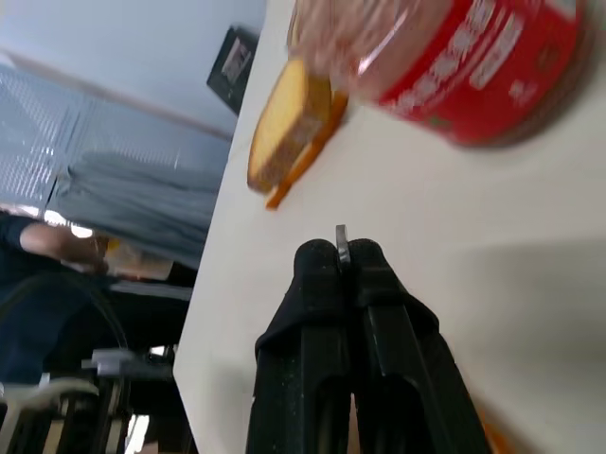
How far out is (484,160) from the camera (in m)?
0.14

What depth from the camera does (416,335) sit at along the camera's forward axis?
0.07 m

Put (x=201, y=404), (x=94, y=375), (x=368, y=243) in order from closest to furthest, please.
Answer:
(x=368, y=243), (x=94, y=375), (x=201, y=404)

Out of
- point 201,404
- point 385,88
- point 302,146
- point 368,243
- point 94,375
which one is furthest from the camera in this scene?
point 201,404

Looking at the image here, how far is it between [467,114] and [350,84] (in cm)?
3.8

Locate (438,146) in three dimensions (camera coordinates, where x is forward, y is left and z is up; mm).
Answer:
(169, -64, 37)

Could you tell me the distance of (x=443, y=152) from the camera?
16.4 cm

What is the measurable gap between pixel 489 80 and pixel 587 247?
54 mm

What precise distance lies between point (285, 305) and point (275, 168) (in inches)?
9.38

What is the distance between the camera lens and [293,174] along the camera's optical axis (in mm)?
307

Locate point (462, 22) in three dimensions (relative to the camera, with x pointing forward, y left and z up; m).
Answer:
(0.095, -0.042, 0.053)

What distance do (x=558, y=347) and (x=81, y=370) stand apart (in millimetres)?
250

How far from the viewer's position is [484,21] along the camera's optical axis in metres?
0.10

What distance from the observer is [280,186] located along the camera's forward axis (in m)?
0.32

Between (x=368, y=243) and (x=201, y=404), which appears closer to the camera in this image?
(x=368, y=243)

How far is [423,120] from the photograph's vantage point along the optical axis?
12.5cm

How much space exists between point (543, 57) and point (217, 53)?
1.04 metres

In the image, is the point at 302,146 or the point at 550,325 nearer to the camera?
the point at 550,325

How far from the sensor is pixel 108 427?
0.23m

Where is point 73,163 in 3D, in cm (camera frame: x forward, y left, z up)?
(131.6, 79.6, 23.0)

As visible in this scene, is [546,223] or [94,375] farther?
[94,375]

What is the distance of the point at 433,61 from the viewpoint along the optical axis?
10.2 centimetres
